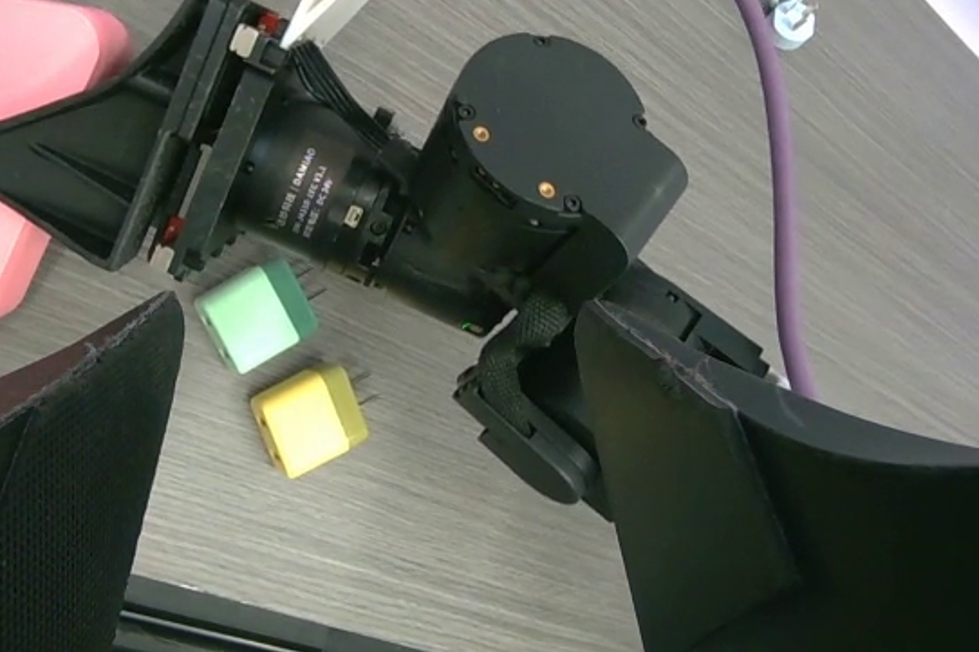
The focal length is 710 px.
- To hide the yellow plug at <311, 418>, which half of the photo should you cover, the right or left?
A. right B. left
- B
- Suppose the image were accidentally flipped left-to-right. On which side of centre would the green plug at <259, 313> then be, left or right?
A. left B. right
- B
